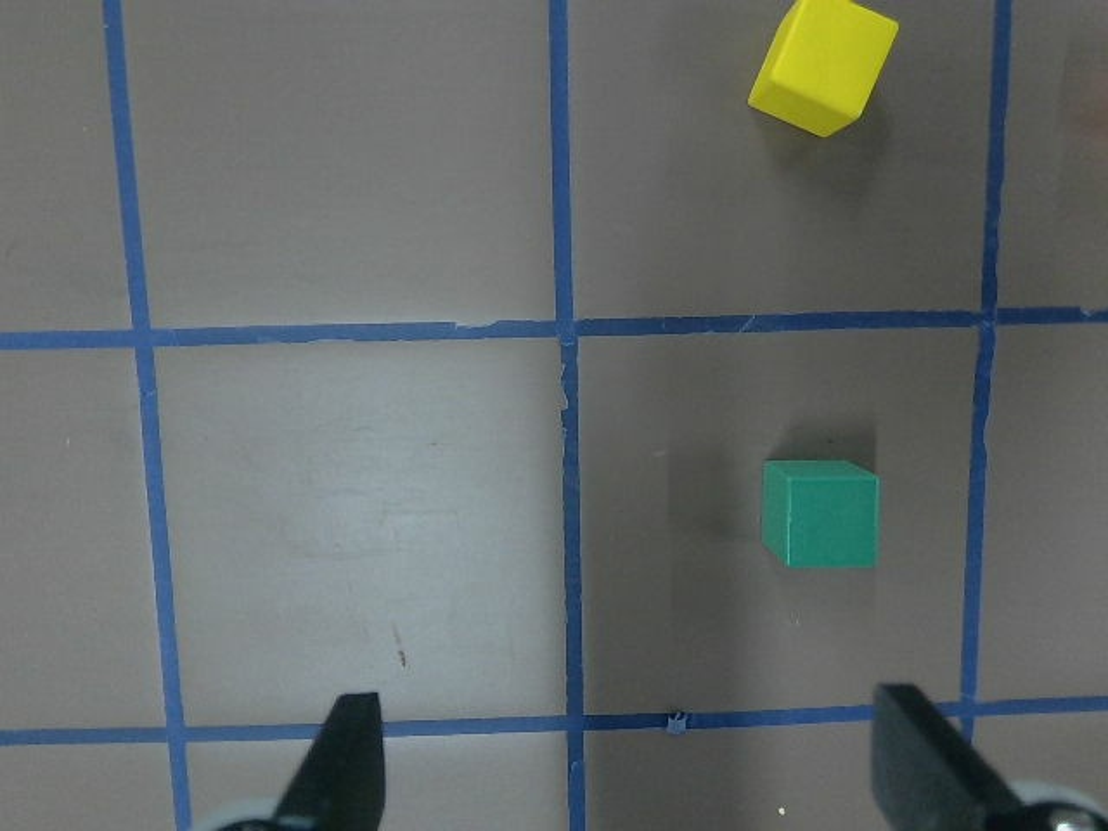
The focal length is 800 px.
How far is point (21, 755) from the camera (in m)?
0.485
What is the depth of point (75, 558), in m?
0.469
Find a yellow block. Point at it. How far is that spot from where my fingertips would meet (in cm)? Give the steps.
Where the fingertips would meet: at (620, 705), depth ≈ 16.0 cm
Yellow block: at (828, 51), depth ≈ 38.8 cm
Ahead = object depth - fingertip depth = 38.8 - 16.0 = 22.8 cm
Right of the fingertips ≈ 11.8 cm
Down from the fingertips ≈ -23.5 cm
Total distance = √(ahead² + right² + down²) = √(22.8² + 11.8² + (-23.5)²) = 34.8 cm
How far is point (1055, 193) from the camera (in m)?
0.450
